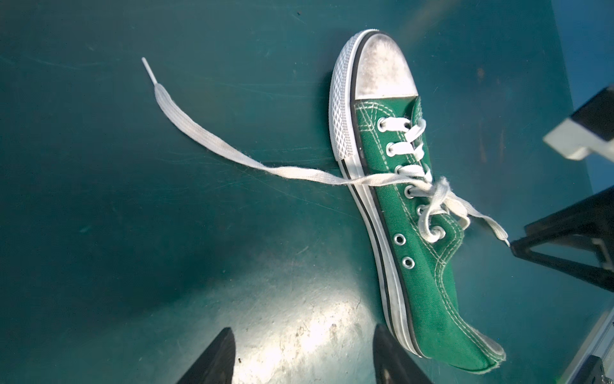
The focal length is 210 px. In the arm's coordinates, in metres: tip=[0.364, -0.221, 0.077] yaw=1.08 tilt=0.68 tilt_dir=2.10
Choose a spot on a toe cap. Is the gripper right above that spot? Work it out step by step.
Toe cap: pixel (382, 73)
Going straight down, the gripper lands at: (265, 291)
Gap right in the picture ≈ 0.076 m
Gap up in the picture ≈ 0.148 m
Picture right, in the arm's axes = (cos(yaw), sin(yaw)) = (cos(1.08), sin(1.08)) = (0.471, 0.882)
Picture up, in the arm's axes = (-sin(yaw), cos(yaw)) = (-0.882, 0.471)
Move = gap right × picture right + gap up × picture up = 0.076 × (0.471, 0.882) + 0.148 × (-0.882, 0.471) = (-0.095, 0.137) m
New position = tip + move = (0.364, -0.221) + (-0.095, 0.137) = (0.269, -0.084) m
Length of the move = √((-0.095)² + 0.137²) = 0.167 m
Lined up (within 0.02 m)? 0.167 ≥ 0.02, so no
